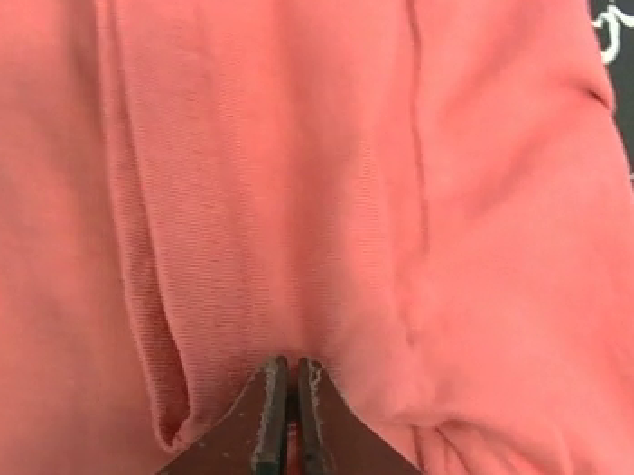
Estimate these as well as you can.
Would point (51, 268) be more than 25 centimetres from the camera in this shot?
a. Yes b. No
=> b. No
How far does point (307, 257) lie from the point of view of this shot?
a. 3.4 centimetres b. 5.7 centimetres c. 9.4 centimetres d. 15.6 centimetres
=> d. 15.6 centimetres
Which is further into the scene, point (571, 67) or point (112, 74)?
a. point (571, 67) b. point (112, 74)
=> a. point (571, 67)
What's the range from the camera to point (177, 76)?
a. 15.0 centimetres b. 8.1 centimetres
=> a. 15.0 centimetres
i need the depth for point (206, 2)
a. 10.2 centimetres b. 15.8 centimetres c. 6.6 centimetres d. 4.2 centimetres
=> b. 15.8 centimetres
